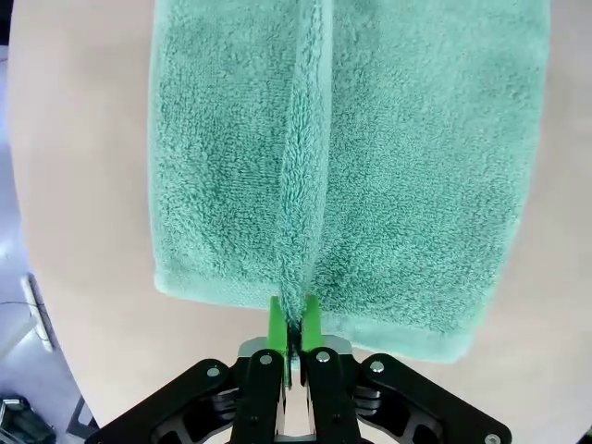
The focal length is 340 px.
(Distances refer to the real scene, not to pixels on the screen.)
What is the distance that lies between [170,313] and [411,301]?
14.5 centimetres

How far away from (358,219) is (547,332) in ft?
0.591

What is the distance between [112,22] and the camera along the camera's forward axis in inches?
5.37

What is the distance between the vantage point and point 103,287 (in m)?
0.198

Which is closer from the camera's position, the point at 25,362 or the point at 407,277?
the point at 407,277

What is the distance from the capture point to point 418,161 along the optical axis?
147 millimetres

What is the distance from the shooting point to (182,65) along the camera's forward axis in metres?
0.143

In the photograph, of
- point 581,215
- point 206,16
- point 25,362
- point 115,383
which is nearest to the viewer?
point 206,16

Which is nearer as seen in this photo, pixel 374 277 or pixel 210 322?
pixel 374 277

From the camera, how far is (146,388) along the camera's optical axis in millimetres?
233

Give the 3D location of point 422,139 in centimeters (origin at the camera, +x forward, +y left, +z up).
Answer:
(14.4, -5.9, 4.1)

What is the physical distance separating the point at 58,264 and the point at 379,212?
21.3cm

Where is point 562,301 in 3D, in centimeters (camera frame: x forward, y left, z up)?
(18.0, -19.0, -5.2)

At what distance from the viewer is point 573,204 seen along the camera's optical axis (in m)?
0.155

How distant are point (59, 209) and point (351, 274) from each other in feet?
0.603

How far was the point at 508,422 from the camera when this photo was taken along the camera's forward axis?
0.231 m

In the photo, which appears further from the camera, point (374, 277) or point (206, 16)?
point (374, 277)

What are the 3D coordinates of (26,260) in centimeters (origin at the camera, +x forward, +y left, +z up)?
(128.6, 133.8, -16.2)

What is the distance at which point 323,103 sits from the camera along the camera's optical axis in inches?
5.22

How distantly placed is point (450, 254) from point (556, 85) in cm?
11.5

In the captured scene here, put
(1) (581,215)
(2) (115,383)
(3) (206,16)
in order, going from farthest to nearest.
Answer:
(2) (115,383) > (1) (581,215) > (3) (206,16)

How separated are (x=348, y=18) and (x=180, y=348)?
0.219 meters

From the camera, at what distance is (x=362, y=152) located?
147 mm
